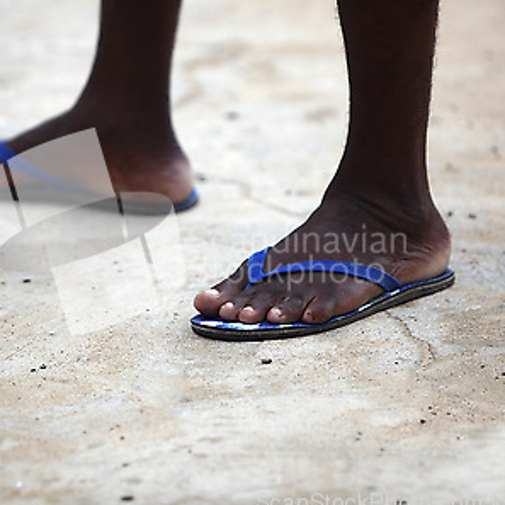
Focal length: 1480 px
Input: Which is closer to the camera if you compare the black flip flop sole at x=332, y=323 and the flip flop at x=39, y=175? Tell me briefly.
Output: It's the black flip flop sole.
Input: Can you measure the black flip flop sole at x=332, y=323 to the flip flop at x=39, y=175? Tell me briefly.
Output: It comes to 1.4 ft.
